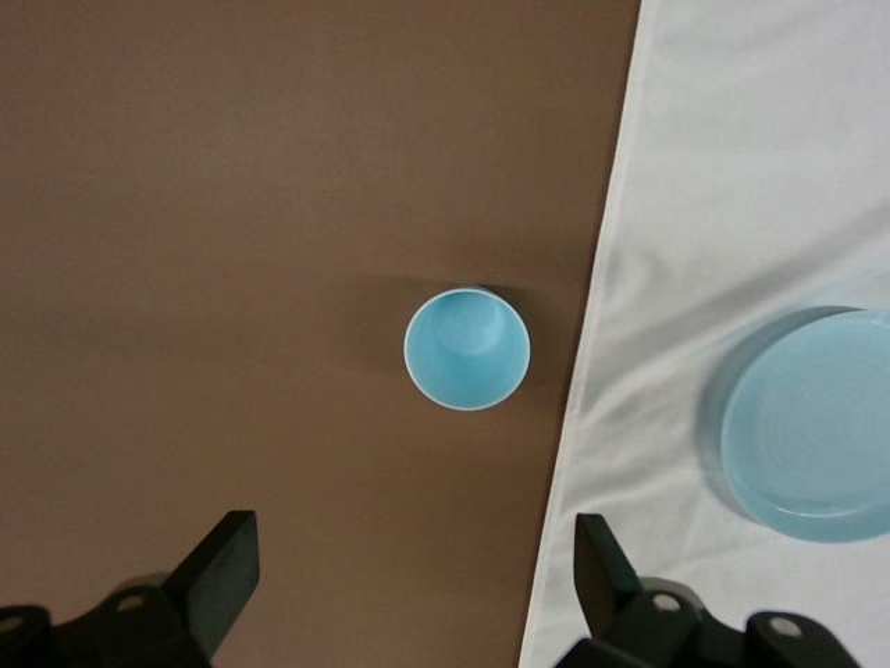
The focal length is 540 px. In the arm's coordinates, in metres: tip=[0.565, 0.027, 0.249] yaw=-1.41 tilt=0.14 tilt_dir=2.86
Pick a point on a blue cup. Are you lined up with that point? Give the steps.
Blue cup: pixel (467, 347)
Going straight down, the gripper lands at: (454, 351)
Offset right in the picture ≈ 0.010 m
Offset up in the picture ≈ 0.003 m
Picture right, in the arm's axes = (cos(yaw), sin(yaw)) = (cos(-1.41), sin(-1.41)) = (0.160, -0.987)
Picture up, in the arm's axes = (-sin(yaw), cos(yaw)) = (0.987, 0.160)
Move = offset right × picture right + offset up × picture up = 0.010 × (0.160, -0.987) + 0.003 × (0.987, 0.160) = (0.005, -0.009) m
Target = tip + move = (0.565, 0.027) + (0.005, -0.009) = (0.570, 0.018) m
Length of the move = √(0.005² + (-0.009)²) = 0.010 m
Lined up (within 0.02 m)? 0.010 < 0.02, so yes
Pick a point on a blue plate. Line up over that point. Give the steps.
Blue plate: pixel (804, 439)
Going straight down, the gripper lands at: (454, 351)
Offset right in the picture ≈ 0.271 m
Offset up in the picture ≈ -0.073 m
Picture right, in the arm's axes = (cos(yaw), sin(yaw)) = (cos(-1.41), sin(-1.41)) = (0.160, -0.987)
Picture up, in the arm's axes = (-sin(yaw), cos(yaw)) = (0.987, 0.160)
Move = offset right × picture right + offset up × picture up = 0.271 × (0.160, -0.987) + (-0.073) × (0.987, 0.160) = (-0.029, -0.279) m
Target = tip + move = (0.565, 0.027) + (-0.029, -0.279) = (0.536, -0.252) m
Length of the move = √((-0.029)² + (-0.279)²) = 0.281 m
Lined up before moving (within 0.02 m)? 0.281 ≥ 0.02, so no
